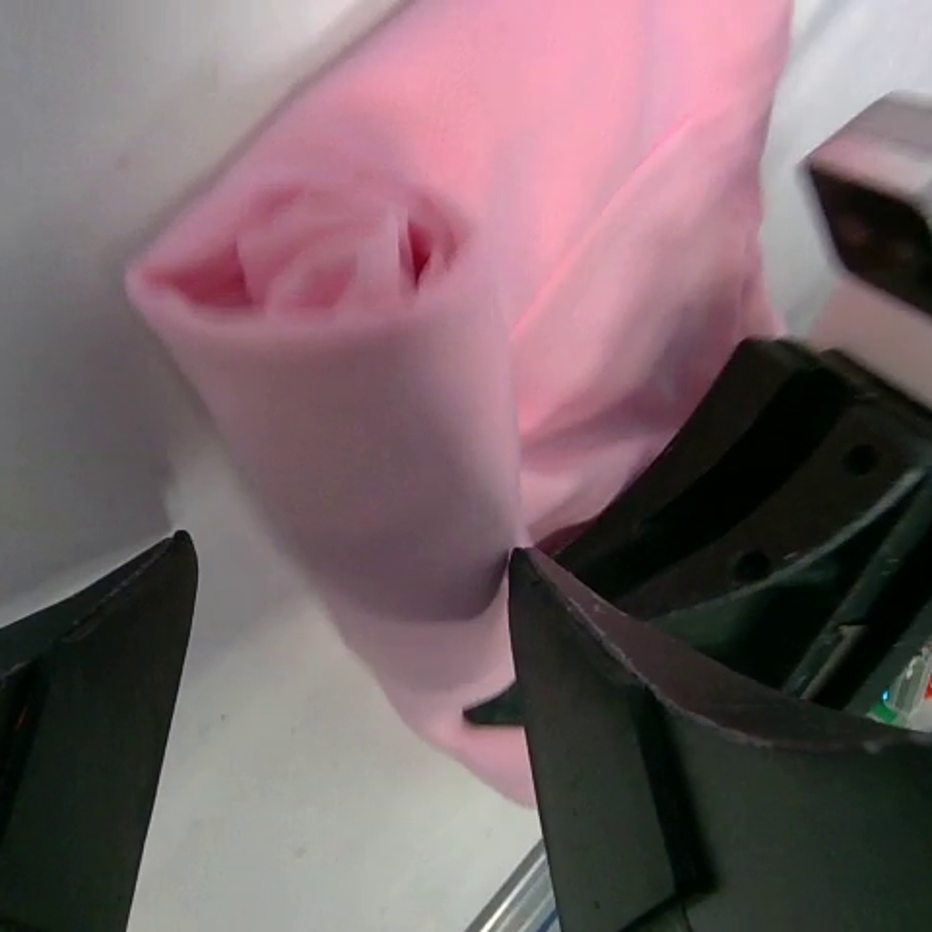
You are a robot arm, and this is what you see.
Would the gripper have to move left or right to meet the pink cloth at <468, 280>?
=> right
how far forward must the claw go to be level with the pink cloth at <468, 280>
I need it in m.
=> 0.020 m
